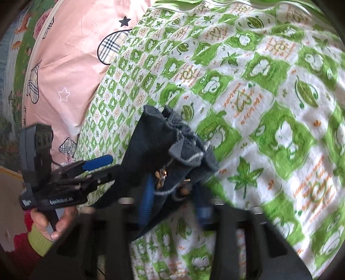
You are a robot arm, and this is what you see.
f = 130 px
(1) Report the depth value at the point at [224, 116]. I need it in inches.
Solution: about 4.3 inches
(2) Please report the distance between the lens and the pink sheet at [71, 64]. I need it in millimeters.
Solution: about 322 millimeters
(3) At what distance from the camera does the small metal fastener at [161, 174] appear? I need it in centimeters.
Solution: about 10.3 centimeters
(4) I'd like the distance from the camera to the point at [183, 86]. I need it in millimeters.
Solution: about 164 millimeters
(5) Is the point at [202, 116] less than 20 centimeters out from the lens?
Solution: yep
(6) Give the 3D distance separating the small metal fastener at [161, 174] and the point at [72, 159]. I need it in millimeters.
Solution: about 743 millimeters
